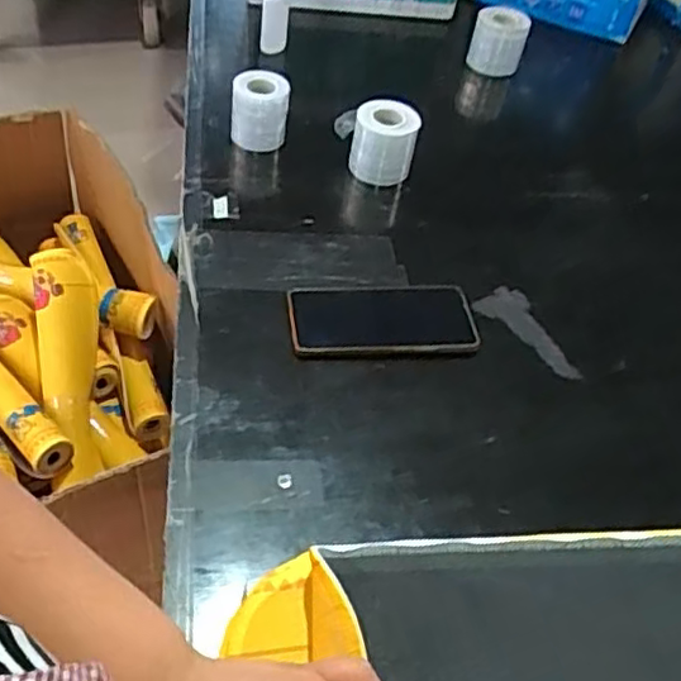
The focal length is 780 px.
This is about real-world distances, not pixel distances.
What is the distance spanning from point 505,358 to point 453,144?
0.358m

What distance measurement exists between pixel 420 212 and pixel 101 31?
6.449 feet

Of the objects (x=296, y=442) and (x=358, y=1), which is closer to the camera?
(x=296, y=442)

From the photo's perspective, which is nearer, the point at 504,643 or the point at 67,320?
the point at 504,643

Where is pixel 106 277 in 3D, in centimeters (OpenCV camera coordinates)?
(-42.9, -11.5, 141.0)

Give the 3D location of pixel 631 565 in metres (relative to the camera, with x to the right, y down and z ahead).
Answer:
(0.179, 0.140, 0.496)

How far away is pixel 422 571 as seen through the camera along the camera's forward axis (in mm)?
470

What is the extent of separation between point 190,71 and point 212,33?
0.117m

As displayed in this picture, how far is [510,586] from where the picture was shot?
471 millimetres

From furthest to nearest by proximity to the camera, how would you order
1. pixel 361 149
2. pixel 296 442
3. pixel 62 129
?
pixel 62 129 → pixel 361 149 → pixel 296 442

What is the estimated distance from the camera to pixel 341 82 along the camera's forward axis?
116.8cm

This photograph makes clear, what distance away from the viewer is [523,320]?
74.4cm

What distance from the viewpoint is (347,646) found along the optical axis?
1.316 ft

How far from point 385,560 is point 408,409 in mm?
200

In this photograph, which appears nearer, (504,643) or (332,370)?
(504,643)

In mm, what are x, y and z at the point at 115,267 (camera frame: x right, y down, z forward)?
(-440, -142, 1506)

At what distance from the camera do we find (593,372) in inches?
27.88

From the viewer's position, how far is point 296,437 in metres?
0.619

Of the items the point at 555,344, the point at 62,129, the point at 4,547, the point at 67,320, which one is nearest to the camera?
the point at 4,547

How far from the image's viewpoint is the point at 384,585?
1.505 ft

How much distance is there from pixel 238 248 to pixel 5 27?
2.038 m

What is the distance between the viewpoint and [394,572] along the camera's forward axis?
1.527ft

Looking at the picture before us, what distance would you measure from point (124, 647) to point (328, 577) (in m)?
0.116
